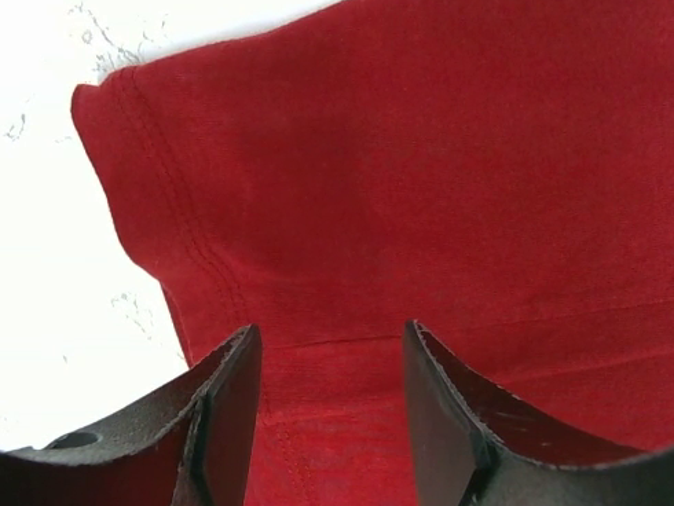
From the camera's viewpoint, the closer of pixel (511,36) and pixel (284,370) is pixel (511,36).
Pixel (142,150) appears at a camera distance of 0.184 m.
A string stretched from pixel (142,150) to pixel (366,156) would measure 0.077 m.
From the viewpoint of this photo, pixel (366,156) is 0.173 m away.
